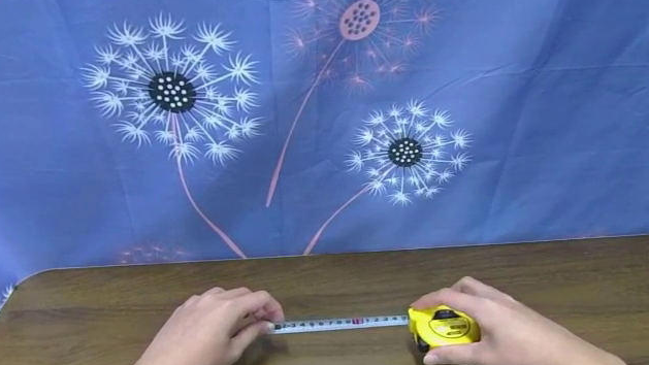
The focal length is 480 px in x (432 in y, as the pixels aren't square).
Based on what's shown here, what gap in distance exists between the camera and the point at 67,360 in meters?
0.540

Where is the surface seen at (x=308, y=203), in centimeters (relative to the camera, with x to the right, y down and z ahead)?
(-2.2, 3.3, 63.7)

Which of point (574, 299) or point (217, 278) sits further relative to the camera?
point (217, 278)

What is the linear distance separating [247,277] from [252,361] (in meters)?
0.153

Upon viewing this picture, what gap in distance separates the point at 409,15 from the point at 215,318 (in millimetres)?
374

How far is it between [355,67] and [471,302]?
28.9 cm

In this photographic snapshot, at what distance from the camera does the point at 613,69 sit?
0.551 meters

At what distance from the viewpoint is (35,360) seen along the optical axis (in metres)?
0.542

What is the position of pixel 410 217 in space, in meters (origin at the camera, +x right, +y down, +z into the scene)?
(0.117, 0.054, 0.652)

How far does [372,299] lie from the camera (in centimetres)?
60.6

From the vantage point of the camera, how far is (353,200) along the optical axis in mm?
635

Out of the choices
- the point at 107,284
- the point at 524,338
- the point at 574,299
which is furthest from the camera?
the point at 107,284

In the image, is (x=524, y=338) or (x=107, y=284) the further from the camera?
(x=107, y=284)

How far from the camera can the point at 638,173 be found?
0.643 meters

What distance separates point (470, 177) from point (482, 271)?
0.485ft

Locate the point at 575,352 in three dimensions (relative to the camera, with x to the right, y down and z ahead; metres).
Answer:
(0.206, 0.155, 0.379)

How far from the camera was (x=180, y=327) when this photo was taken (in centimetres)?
43.1

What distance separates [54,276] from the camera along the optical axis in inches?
26.88

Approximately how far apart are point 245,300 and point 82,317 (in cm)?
28.4

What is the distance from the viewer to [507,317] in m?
0.416

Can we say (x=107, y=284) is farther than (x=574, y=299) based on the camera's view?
Yes

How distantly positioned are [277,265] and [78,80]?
35.4cm

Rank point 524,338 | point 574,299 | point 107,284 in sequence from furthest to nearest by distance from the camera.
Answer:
point 107,284 → point 574,299 → point 524,338
